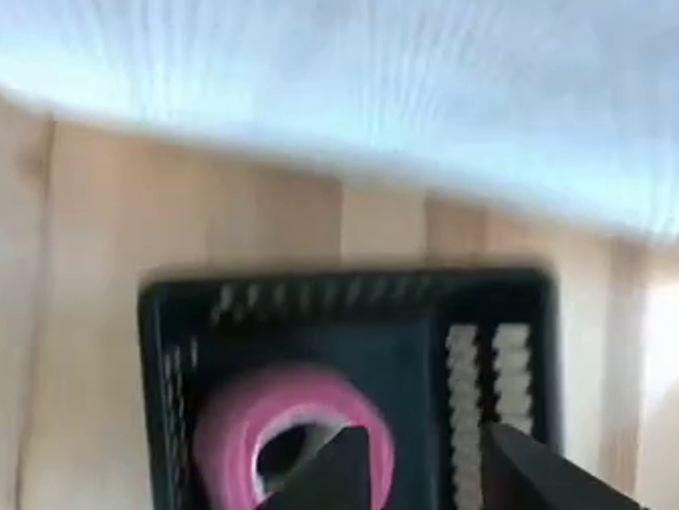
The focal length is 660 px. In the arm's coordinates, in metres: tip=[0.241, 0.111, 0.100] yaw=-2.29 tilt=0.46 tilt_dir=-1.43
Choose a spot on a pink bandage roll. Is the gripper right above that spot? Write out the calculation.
Pink bandage roll: at (293, 396)
Going straight down, the gripper lands at: (322, 412)
Gap right in the image ~ -0.008 m
Gap up in the image ~ 0.005 m
Image right, in the arm's axes = (cos(yaw), sin(yaw)) = (cos(-2.29), sin(-2.29)) = (-0.659, -0.752)
Image up, in the arm's axes = (-sin(yaw), cos(yaw)) = (0.752, -0.659)
Move = gap right * image right + gap up * image up = -0.008 * (-0.659, -0.752) + 0.005 * (0.752, -0.659) = (0.009, 0.003) m
New position = tip + move = (0.241, 0.111) + (0.009, 0.003) = (0.250, 0.114) m
Distance to move = sqrt(0.009**2 + 0.003**2) = 0.009 m
Lined up (within 0.02 m)? 0.009 < 0.02, so yes
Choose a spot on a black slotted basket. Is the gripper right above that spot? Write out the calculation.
Black slotted basket: at (436, 335)
Going straight down, the gripper lands at: (322, 412)
Gap right in the image ~ 0.047 m
Gap up in the image ~ 0.022 m
Image right, in the arm's axes = (cos(yaw), sin(yaw)) = (cos(-2.29), sin(-2.29)) = (-0.659, -0.752)
Image up, in the arm's axes = (-sin(yaw), cos(yaw)) = (0.752, -0.659)
Move = gap right * image right + gap up * image up = 0.047 * (-0.659, -0.752) + 0.022 * (0.752, -0.659) = (-0.014, -0.050) m
New position = tip + move = (0.241, 0.111) + (-0.014, -0.050) = (0.227, 0.061) m
Distance to move = sqrt((-0.014)**2 + (-0.050)**2) = 0.052 m
Lined up (within 0.02 m)? 0.052 >= 0.02, so no
